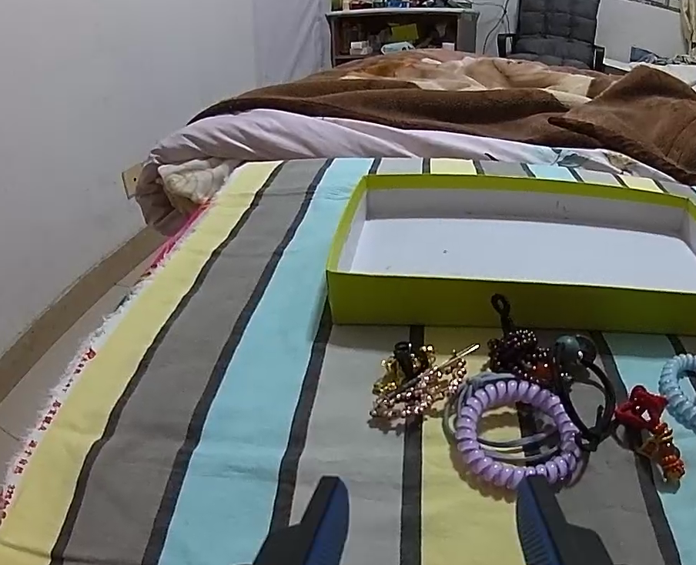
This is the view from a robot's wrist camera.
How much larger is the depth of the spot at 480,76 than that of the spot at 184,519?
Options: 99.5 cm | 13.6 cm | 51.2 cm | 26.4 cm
99.5 cm
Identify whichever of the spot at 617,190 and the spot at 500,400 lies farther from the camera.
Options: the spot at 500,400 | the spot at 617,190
the spot at 617,190
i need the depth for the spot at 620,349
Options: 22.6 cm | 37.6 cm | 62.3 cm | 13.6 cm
22.6 cm
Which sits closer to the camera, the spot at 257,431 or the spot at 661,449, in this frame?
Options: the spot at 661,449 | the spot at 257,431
the spot at 661,449
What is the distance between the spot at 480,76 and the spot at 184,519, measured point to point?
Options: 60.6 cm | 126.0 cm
126.0 cm
